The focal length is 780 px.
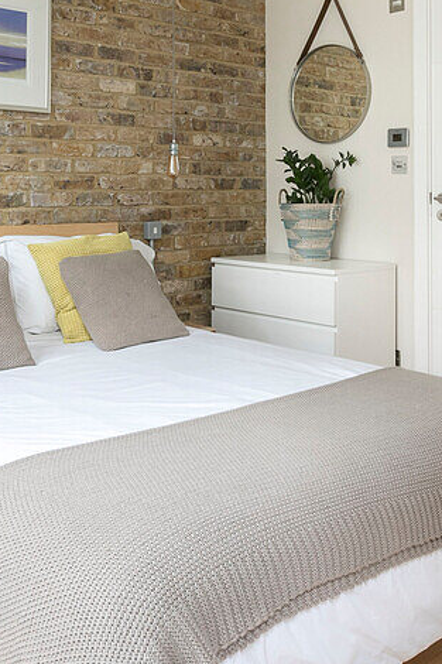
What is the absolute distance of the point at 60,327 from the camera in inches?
118

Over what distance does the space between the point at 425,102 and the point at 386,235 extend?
68 cm

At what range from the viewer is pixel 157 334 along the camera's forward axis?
2.99 metres

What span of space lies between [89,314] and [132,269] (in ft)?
1.00

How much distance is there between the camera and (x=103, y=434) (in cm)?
186

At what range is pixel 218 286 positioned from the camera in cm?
421

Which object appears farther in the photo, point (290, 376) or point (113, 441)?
point (290, 376)

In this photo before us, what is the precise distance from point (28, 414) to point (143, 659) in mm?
952

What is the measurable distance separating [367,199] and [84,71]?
5.24 ft

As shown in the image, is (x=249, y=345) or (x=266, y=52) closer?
(x=249, y=345)

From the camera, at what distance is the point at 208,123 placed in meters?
4.18

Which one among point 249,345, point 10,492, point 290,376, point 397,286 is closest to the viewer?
point 10,492

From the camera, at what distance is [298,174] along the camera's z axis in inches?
163

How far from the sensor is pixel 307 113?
432cm

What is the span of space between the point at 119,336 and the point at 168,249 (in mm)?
1281

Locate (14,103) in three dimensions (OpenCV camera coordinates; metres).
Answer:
(-0.90, -1.00, 3.26)

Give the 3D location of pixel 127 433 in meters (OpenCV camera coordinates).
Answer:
(-0.23, 0.23, 1.87)

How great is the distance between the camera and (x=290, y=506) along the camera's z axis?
1522mm

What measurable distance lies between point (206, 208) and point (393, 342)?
1.18m

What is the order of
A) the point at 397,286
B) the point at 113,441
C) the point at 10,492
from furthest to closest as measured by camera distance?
the point at 397,286
the point at 113,441
the point at 10,492

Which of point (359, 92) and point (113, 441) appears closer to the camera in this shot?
point (113, 441)

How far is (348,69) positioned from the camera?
409 centimetres

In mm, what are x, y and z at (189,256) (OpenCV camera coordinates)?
(-174, -412, 4178)
